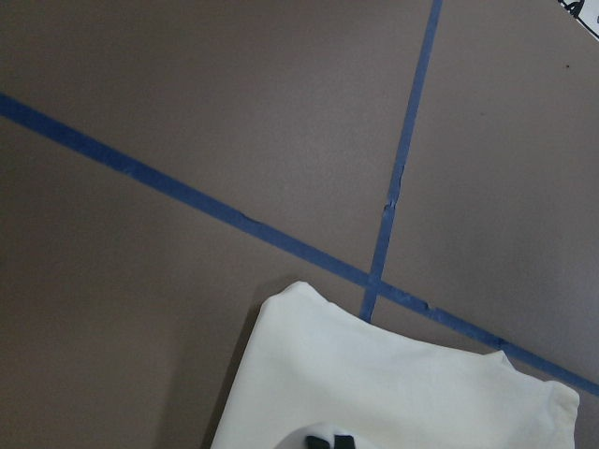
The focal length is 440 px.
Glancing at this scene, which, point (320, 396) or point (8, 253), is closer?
point (8, 253)

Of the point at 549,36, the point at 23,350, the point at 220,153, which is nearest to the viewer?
the point at 23,350

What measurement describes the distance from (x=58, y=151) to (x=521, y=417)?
348mm

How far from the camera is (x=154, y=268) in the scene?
0.225 meters

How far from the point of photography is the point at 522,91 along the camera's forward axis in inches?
16.66

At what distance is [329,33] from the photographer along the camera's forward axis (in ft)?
1.044

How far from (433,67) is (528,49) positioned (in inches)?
5.96

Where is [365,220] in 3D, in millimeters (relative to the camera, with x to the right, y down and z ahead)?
(45, -5, 300)

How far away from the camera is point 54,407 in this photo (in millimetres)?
194

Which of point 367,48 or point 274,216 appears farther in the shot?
point 367,48

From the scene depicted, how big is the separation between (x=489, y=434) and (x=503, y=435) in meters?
0.013

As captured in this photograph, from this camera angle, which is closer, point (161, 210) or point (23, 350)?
point (23, 350)

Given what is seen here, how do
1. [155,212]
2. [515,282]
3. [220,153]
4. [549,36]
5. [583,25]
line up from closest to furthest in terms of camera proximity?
1. [155,212]
2. [220,153]
3. [515,282]
4. [549,36]
5. [583,25]

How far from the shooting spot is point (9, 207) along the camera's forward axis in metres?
0.199

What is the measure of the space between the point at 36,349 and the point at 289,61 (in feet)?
0.739

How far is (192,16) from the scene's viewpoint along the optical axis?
26.7 centimetres

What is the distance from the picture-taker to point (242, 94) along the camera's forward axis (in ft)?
0.895

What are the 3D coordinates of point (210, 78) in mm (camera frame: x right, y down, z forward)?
(-54, -90, 264)

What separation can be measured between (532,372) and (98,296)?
1.069 ft

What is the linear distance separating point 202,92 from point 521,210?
291 millimetres

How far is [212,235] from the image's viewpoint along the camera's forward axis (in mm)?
244

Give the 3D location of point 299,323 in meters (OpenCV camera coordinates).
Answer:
(0.000, 0.056, 0.252)

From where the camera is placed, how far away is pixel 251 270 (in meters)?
0.251
